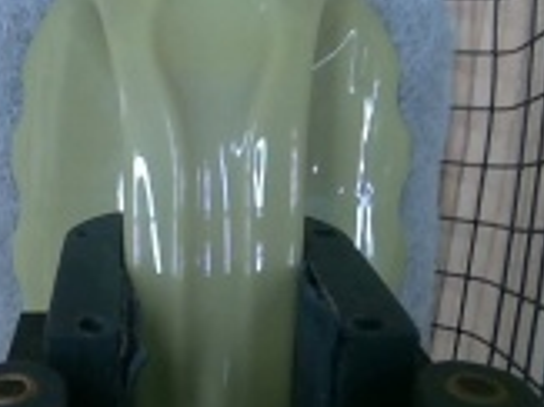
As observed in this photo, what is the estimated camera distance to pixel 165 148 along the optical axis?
0.090 metres

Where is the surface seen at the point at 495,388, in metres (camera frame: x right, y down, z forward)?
(0.021, 0.018, 0.076)

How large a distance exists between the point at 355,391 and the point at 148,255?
0.029m

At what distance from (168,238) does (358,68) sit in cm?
4.2

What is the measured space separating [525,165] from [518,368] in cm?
5.0

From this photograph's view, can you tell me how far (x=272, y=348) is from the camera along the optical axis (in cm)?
9.1

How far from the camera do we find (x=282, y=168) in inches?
3.64

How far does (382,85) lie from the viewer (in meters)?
0.116

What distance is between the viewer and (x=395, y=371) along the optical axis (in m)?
0.079

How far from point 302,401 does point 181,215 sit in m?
0.027

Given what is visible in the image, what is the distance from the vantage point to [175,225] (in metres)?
0.090

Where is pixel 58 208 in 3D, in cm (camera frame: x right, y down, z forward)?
(-3.5, 0.1, 11.6)

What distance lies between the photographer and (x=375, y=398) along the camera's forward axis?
8.0 cm

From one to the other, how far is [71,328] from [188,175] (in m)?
0.026

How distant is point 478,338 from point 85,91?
12.3 cm

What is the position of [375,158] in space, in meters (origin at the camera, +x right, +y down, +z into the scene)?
(0.015, -0.007, 0.117)

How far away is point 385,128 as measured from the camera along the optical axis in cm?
11.7

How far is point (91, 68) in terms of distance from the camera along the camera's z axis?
0.111 m
